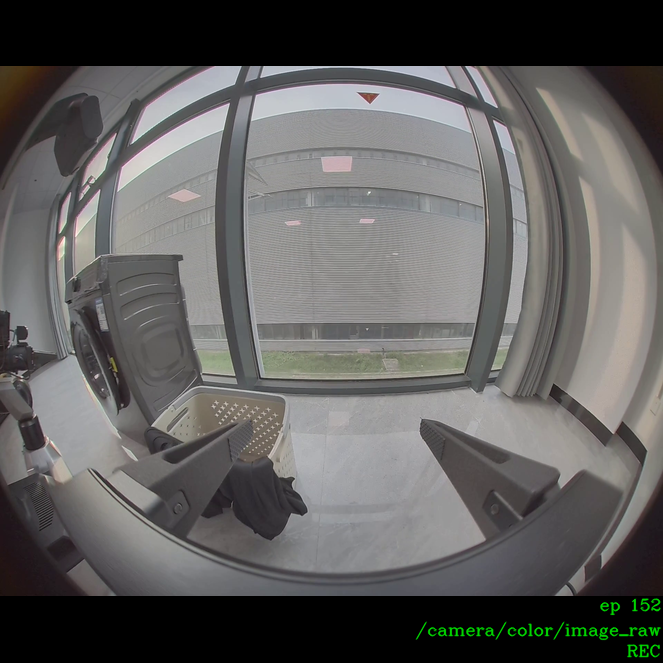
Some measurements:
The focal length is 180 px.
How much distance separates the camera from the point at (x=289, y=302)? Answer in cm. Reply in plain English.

Measured from the camera, the point at (x=289, y=302) is 97.0 centimetres away.

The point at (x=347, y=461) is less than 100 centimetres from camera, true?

yep

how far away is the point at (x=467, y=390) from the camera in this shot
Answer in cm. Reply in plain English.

From the lens, the point at (x=467, y=390) is about 98.4 centimetres away.

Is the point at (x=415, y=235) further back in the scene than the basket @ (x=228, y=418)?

yep

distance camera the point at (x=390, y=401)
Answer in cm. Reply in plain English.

Judging by eye, the point at (x=390, y=401) is 97.8 centimetres from the camera.

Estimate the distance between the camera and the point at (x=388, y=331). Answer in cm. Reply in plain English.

Measured from the camera, the point at (x=388, y=331) is 100.9 centimetres away.

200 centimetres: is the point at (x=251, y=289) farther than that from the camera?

nope

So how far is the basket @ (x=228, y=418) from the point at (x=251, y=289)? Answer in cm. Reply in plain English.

As the crow flies, the basket @ (x=228, y=418) to the point at (x=251, y=289) is 68.5 centimetres.

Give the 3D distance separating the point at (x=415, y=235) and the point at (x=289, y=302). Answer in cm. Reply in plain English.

From the point at (x=415, y=235) to the point at (x=289, y=302) it is 78.0 centimetres.

